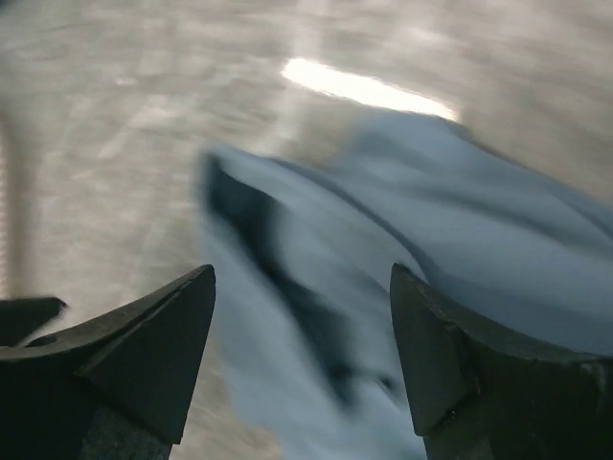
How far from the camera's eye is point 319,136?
0.709 ft

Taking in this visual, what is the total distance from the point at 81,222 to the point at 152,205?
0.321 feet

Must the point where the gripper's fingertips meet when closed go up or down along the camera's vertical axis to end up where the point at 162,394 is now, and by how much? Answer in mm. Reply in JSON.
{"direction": "down", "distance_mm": 26}

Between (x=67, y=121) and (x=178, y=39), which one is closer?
(x=178, y=39)

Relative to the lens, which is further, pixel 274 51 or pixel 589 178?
pixel 274 51

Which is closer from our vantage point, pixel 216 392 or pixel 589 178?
pixel 589 178

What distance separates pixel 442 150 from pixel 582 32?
2.80 inches

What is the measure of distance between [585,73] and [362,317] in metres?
0.158

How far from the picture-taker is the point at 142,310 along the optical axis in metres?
0.096

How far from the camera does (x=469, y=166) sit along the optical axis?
0.590 feet

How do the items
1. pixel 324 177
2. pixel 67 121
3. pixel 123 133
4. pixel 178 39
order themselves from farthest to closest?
pixel 67 121, pixel 123 133, pixel 178 39, pixel 324 177

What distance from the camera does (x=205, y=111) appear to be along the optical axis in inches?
9.82

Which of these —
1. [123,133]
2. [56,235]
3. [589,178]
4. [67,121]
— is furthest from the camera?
[56,235]

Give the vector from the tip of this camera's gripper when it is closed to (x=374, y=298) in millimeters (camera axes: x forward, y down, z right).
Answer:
(63, 21, 39)

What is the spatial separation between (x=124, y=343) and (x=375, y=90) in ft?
0.551

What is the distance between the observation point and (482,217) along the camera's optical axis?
0.590 feet

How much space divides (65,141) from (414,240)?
1.013 ft

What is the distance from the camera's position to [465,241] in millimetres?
183

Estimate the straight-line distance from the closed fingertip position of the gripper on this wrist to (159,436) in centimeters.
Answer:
7.2

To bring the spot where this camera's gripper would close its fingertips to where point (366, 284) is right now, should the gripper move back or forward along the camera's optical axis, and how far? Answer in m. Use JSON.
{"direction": "forward", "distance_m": 0.062}

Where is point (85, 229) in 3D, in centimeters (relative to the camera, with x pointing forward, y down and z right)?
(33.6, 0.1, -20.6)

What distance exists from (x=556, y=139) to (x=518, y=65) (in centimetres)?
3.7

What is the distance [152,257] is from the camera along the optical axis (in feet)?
0.992

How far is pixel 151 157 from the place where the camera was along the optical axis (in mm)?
280

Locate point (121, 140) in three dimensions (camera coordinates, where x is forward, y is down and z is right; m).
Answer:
(0.292, -0.068, -0.151)

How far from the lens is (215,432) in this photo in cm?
31.2

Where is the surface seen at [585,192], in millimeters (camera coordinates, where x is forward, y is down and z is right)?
(164, -16, 120)
